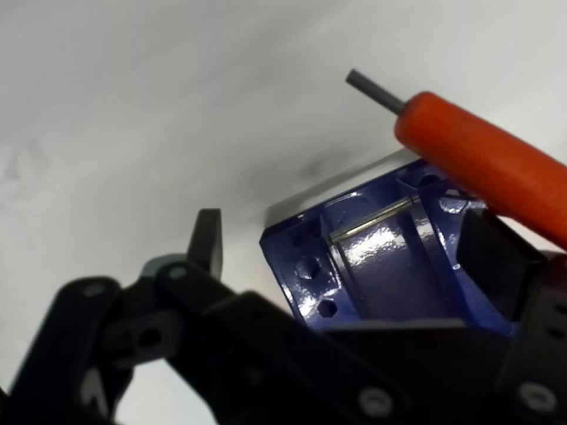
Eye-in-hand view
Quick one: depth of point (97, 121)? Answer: Point (97, 121) appears at a camera distance of 27.4 centimetres.
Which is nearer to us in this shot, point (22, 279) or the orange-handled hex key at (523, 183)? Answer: Weighing point (22, 279) against the orange-handled hex key at (523, 183) for camera distance, the nearer is the orange-handled hex key at (523, 183).
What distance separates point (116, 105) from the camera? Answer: Point (116, 105) lies at roughly 27.2 centimetres from the camera.
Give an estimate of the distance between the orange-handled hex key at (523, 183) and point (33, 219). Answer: Point (33, 219) lies at a distance from the orange-handled hex key at (523, 183) of about 28.6 centimetres.
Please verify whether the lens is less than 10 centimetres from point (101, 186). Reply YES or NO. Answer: NO
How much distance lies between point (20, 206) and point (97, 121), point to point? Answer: From point (20, 206) to point (97, 121) it is 7.9 centimetres.
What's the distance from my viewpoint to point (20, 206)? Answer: In camera coordinates, point (20, 206) has a depth of 28.6 centimetres.
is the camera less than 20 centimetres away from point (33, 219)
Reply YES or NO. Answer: NO
